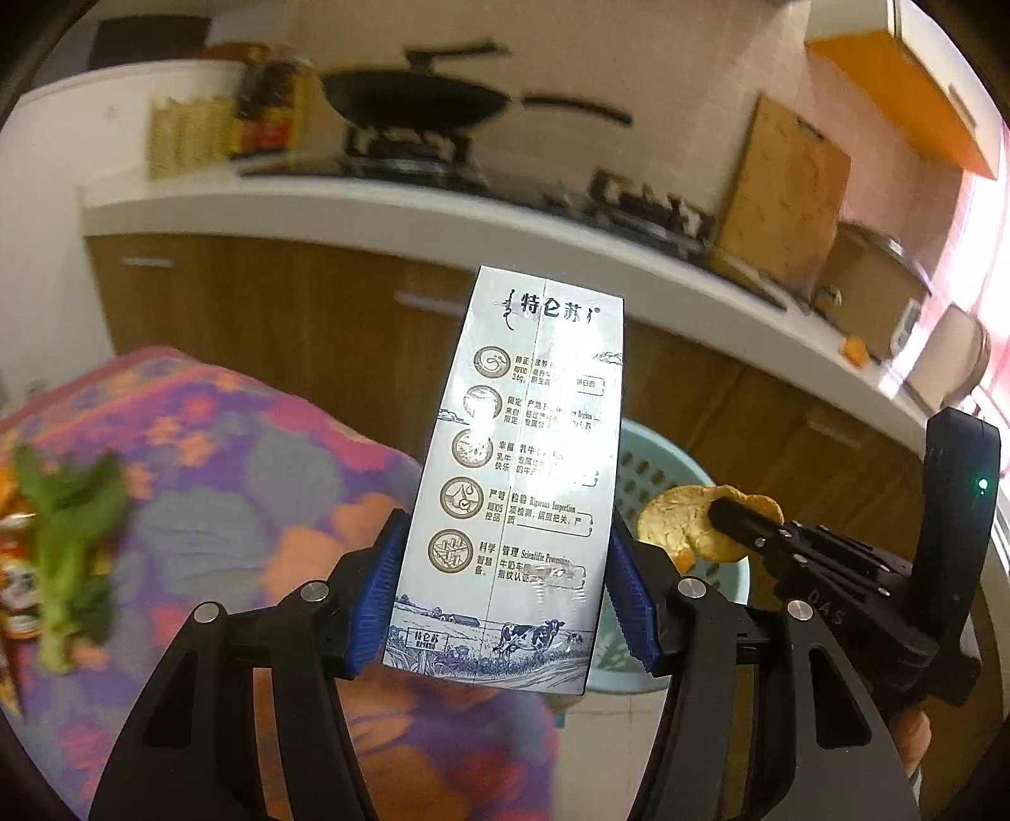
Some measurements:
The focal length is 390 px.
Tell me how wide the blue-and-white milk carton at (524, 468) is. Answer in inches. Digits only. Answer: 2.1
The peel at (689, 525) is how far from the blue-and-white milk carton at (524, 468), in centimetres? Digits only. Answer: 12.9
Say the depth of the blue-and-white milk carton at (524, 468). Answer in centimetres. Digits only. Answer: 10.3
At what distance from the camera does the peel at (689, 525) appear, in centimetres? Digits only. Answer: 18.4
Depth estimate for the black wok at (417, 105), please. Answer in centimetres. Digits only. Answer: 40.1
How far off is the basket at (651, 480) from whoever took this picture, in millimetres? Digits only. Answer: 400
